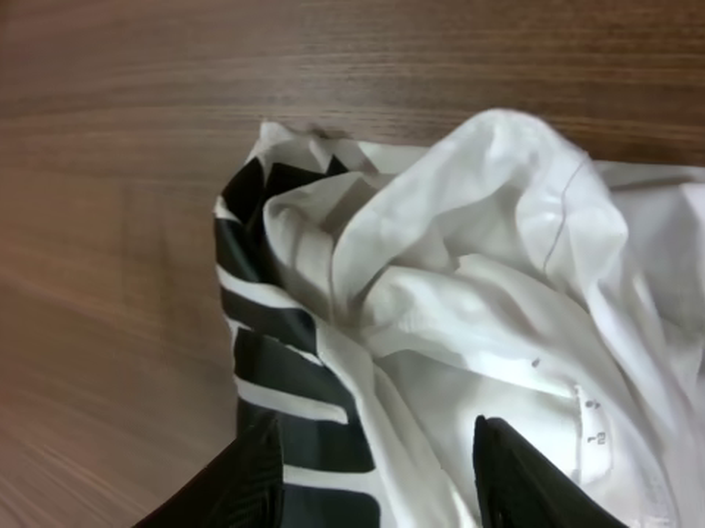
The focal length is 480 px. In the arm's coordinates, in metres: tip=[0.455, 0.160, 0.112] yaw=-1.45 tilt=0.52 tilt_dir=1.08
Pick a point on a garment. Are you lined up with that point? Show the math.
Garment: at (457, 286)
Going straight down, the gripper lands at: (486, 334)
Offset right in the image ≈ -0.012 m
Offset up in the image ≈ 0.016 m
Image right, in the arm's axes = (cos(yaw), sin(yaw)) = (cos(-1.45), sin(-1.45)) = (0.121, -0.993)
Image up, in the arm's axes = (-sin(yaw), cos(yaw)) = (0.993, 0.121)
Move = offset right · image right + offset up · image up = -0.012 · (0.121, -0.993) + 0.016 · (0.993, 0.121) = (0.014, 0.014) m
Target = tip + move = (0.455, 0.160) + (0.014, 0.014) = (0.469, 0.174) m
Length of the move = √(0.014² + 0.014²) = 0.01980 m
Lined up (within 0.02 m)? 0.01980 < 0.02, so yes
